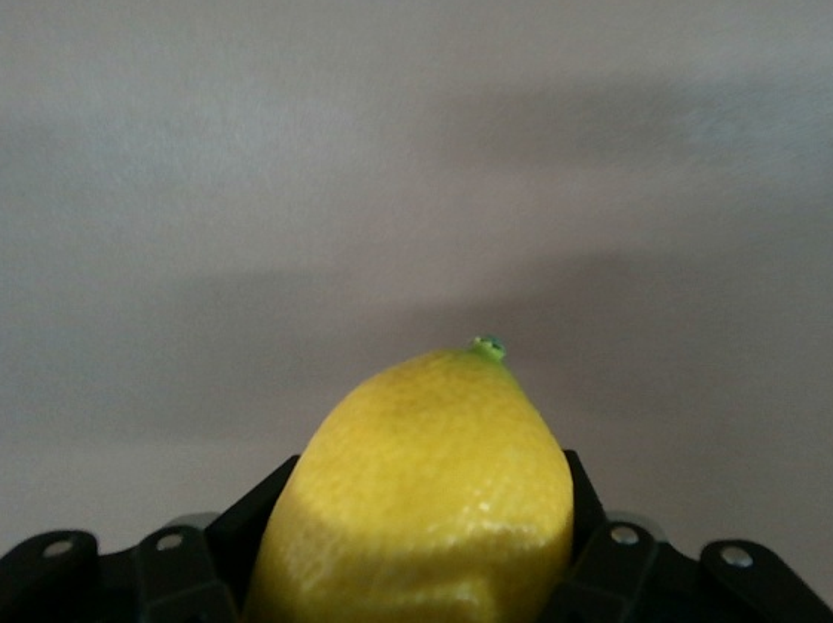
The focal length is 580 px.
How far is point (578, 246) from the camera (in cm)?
25.3
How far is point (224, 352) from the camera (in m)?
0.26
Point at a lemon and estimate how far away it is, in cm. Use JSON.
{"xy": [422, 511], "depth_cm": 10.1}
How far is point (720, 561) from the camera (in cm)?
10.4
